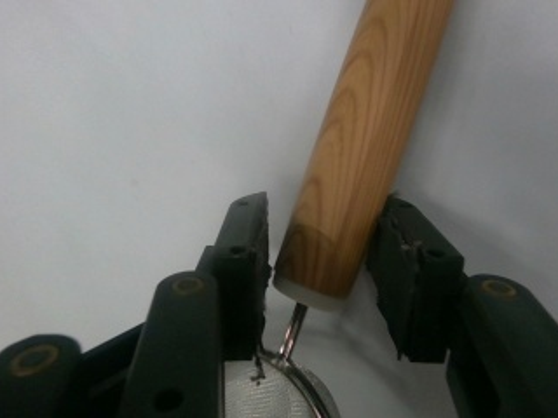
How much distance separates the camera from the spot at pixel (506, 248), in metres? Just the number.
0.108

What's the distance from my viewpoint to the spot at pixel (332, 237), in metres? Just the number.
0.087

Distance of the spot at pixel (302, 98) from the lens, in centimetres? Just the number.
12.0

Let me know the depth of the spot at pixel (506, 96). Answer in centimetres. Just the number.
10.6

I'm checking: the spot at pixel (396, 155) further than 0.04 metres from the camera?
yes

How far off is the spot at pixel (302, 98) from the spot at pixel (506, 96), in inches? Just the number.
2.3

